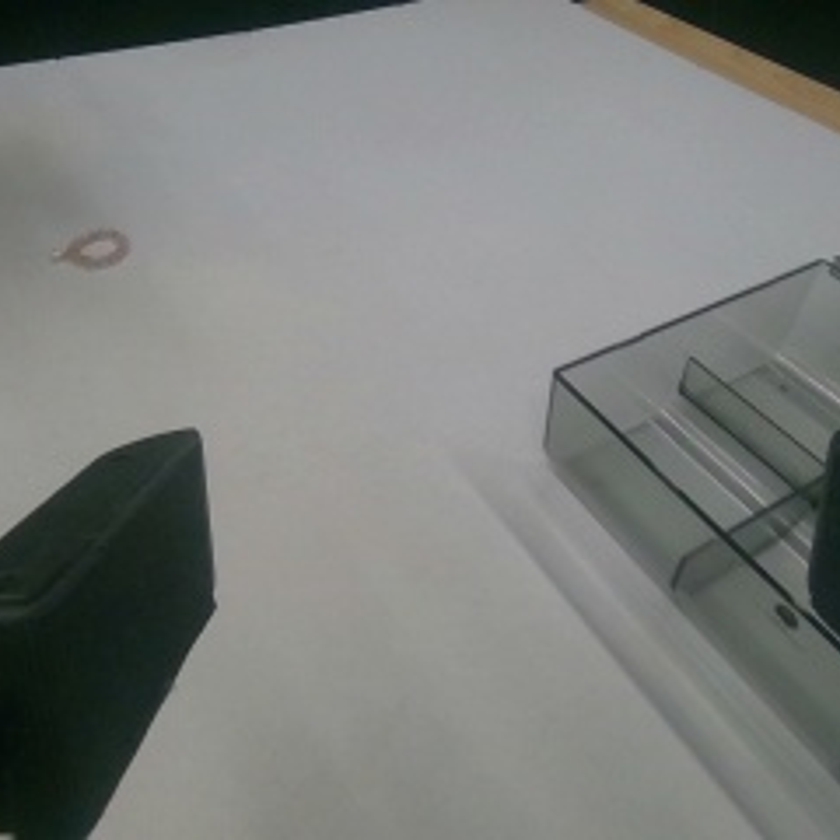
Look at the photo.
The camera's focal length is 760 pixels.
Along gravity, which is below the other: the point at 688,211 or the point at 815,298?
the point at 688,211
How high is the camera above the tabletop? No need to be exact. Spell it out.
eight inches
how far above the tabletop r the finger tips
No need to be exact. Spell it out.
four inches
